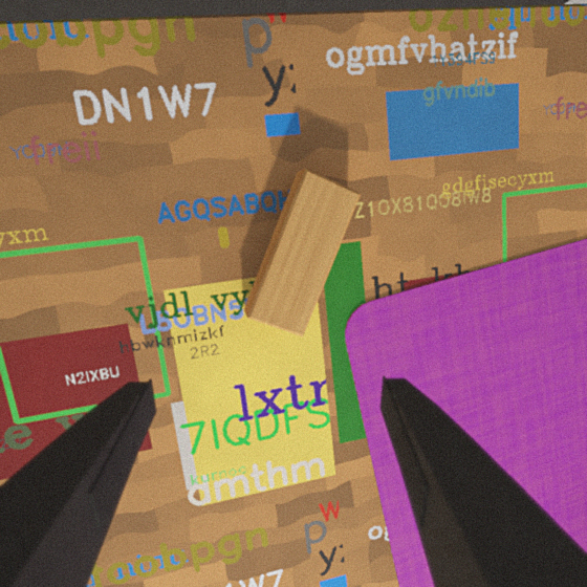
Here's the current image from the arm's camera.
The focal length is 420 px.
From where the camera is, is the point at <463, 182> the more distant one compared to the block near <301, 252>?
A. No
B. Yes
B.
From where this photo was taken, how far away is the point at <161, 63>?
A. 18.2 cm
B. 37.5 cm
A.
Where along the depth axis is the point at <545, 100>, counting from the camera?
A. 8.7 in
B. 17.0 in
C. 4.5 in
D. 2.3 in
A.
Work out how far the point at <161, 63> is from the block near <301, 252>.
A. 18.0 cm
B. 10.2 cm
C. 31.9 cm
B.
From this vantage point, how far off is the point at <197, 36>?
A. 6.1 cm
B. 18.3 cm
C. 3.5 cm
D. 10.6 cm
B.
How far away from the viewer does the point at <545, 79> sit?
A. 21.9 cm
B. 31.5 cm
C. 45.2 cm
A.
